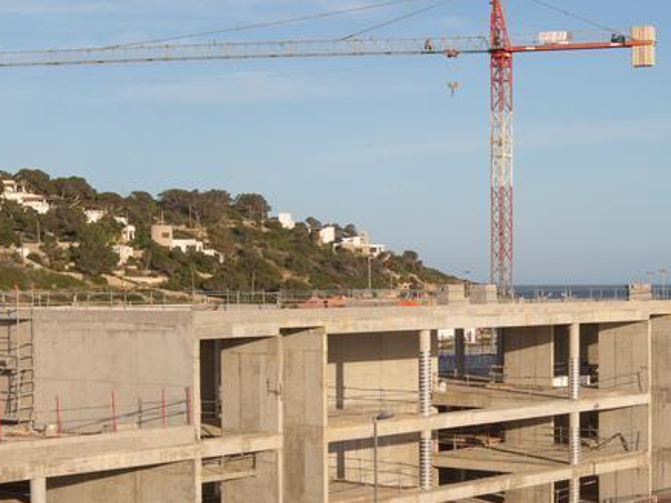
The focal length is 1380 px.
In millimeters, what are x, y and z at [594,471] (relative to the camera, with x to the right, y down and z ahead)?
(10606, 9009, 55217)

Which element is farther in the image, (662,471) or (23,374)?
(662,471)

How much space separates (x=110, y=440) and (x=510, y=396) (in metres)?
21.8

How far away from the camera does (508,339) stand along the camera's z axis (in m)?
63.5

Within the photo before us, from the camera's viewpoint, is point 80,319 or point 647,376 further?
point 647,376

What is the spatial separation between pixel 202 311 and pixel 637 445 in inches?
927

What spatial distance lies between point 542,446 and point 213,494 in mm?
17260

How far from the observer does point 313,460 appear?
4447 cm

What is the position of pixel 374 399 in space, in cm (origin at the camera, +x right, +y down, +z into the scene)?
(158, 592, 5482)

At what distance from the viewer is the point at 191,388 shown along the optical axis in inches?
1643

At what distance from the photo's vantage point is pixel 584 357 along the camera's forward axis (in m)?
68.4

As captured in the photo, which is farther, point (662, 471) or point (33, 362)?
point (662, 471)

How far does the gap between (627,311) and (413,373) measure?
31.4ft

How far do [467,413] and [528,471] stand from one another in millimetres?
5156

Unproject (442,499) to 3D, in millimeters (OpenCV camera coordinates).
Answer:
(3812, 8852, 48534)

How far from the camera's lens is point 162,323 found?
43283 mm

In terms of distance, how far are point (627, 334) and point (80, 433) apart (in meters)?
25.4

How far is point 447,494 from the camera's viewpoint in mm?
48467

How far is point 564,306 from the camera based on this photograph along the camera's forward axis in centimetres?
5538

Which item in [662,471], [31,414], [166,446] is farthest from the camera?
[662,471]

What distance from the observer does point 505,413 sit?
51.3 m

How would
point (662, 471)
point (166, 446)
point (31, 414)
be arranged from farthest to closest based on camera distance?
1. point (662, 471)
2. point (31, 414)
3. point (166, 446)

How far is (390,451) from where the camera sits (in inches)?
2143
